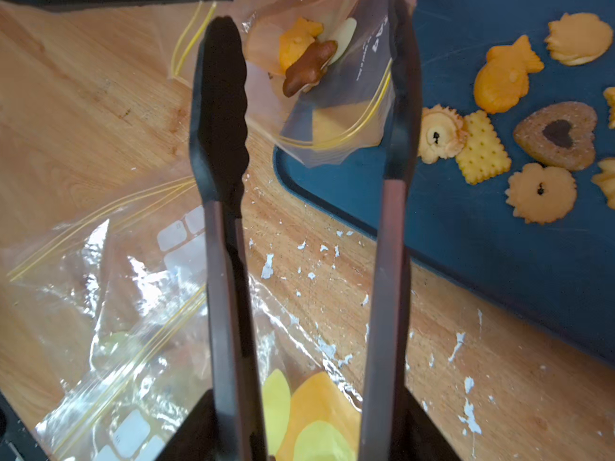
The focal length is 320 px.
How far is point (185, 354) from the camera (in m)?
0.25
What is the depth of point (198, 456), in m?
0.07
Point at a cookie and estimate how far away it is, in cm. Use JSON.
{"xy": [555, 137], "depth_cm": 23.1}
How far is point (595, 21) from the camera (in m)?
0.24
